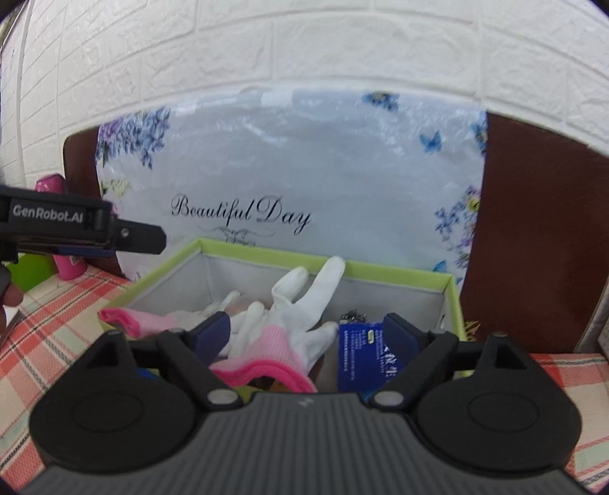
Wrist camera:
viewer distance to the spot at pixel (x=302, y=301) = 0.246 meters
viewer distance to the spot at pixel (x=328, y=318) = 0.293 meters
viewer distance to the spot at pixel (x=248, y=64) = 0.247 meters
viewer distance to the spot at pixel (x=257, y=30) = 0.228 meters
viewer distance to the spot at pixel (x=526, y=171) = 0.189 meters
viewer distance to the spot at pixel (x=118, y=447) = 0.033 meters
